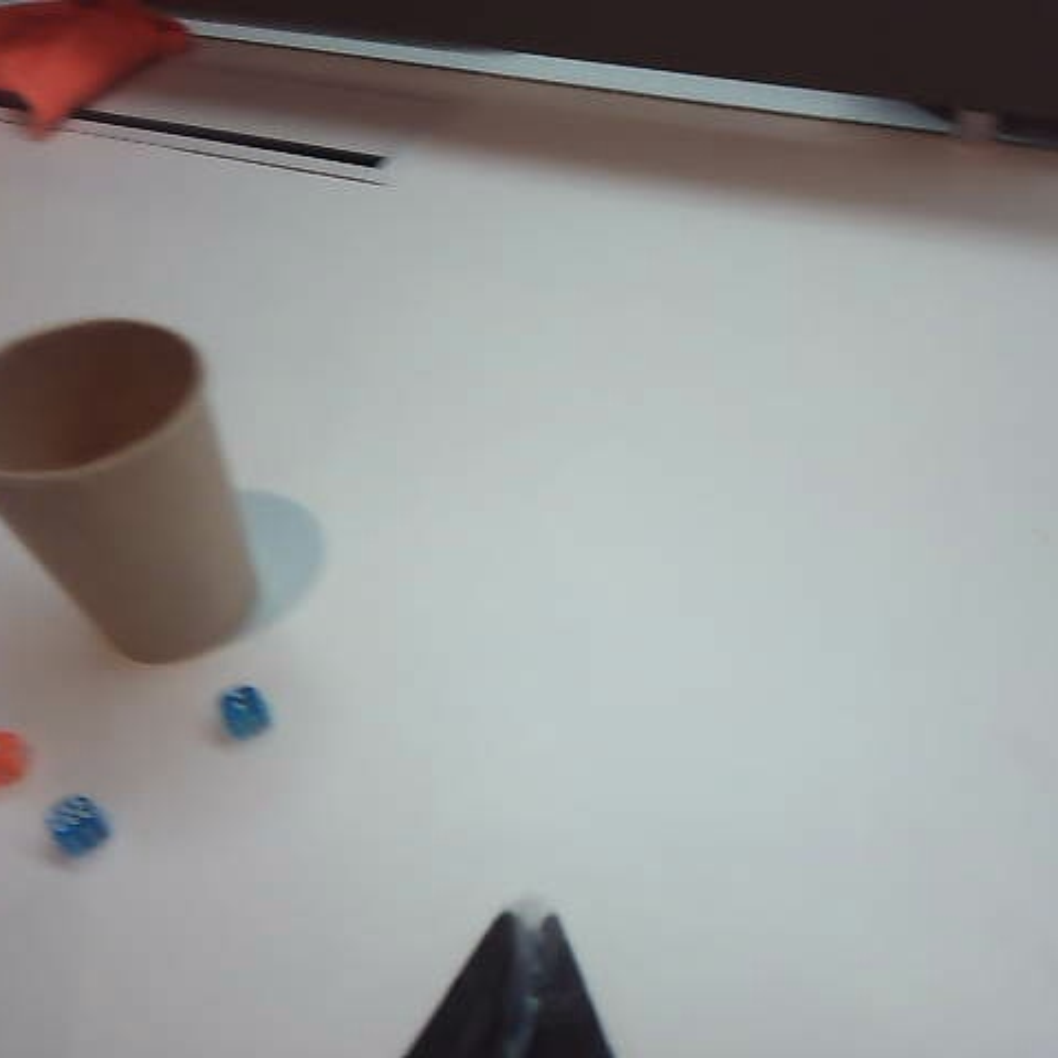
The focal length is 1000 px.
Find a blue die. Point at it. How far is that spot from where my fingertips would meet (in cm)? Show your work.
Where the fingertips would meet: pixel (527, 915), depth ~ 9.6 cm
Blue die: pixel (76, 825), depth ~ 28.4 cm
Forward = object depth - fingertip depth = 28.4 - 9.6 = 18.8 cm
Right of the fingertips ~ -14.4 cm
Down from the fingertips ~ 4.7 cm
Distance = sqrt(forward**2 + right**2 + down**2) = sqrt(18.8**2 + (-14.4)**2 + 4.7**2) = 24.1 cm
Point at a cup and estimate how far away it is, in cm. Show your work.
Location: (82, 430)
Edge pixels: (39, 559), (205, 404)
Span in the image = sqrt((205 - 39)**2 + (559 - 404)**2) = 227 px
Actual span ~ 6.8 cm
Depth = focal length * actual span / span in the image = 1000 * 6.8 / 227 = 30.0 cm
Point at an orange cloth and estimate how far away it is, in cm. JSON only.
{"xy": [47, 54], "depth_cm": 64.2}
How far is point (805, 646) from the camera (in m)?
0.34
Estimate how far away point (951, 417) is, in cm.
41.5
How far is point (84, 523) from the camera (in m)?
0.28
